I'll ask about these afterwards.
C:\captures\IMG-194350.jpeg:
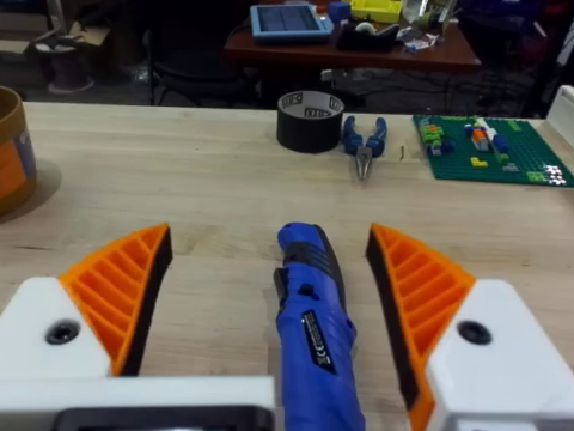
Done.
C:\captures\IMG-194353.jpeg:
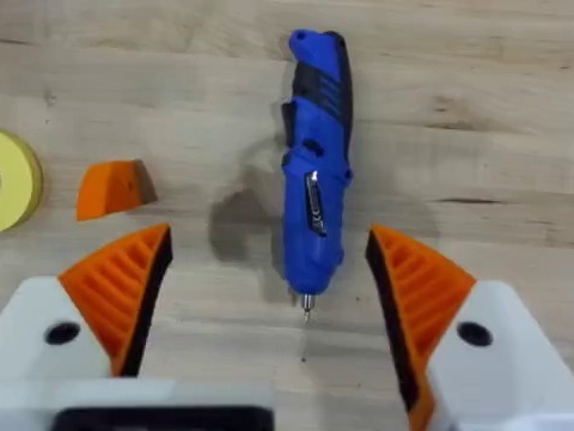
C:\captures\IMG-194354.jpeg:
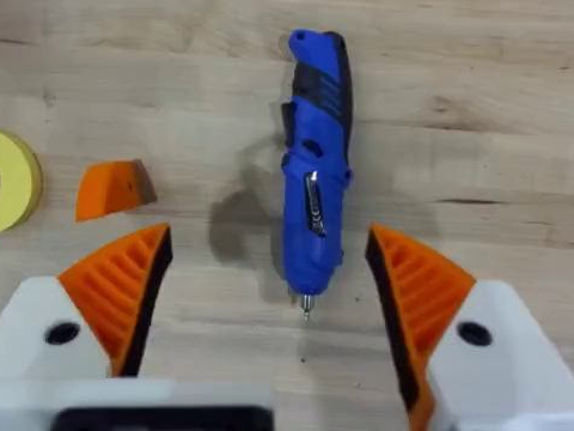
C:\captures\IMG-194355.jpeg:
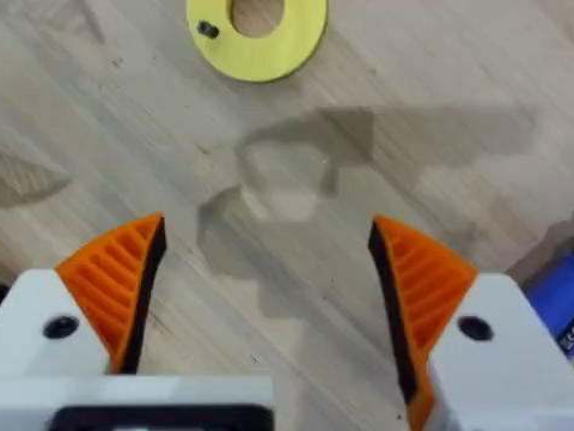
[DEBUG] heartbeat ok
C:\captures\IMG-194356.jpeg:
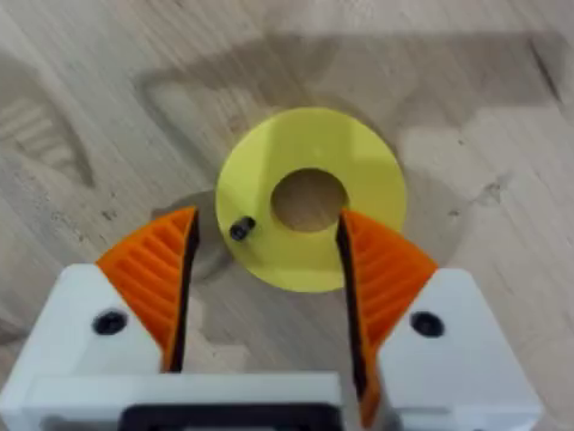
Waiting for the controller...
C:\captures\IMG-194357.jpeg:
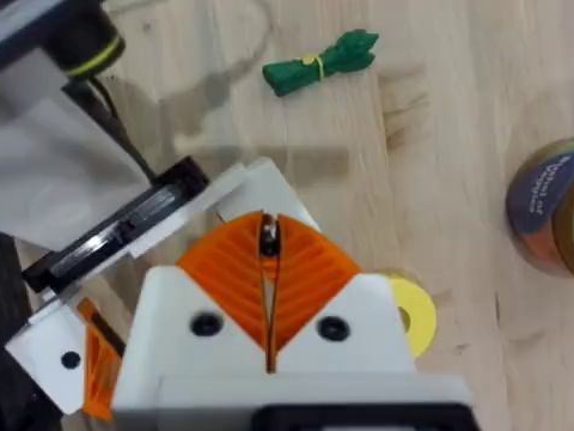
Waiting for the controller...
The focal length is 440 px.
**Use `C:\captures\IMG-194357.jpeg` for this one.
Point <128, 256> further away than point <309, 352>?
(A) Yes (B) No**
A

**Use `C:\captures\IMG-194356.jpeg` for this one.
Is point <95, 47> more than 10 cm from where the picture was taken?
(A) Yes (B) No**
A

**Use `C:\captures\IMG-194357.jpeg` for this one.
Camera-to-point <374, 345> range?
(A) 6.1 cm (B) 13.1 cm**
B

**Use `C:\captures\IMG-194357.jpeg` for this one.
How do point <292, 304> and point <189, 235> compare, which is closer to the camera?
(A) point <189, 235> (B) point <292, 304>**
B

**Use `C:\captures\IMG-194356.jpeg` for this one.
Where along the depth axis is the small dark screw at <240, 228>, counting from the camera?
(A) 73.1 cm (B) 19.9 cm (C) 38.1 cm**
B

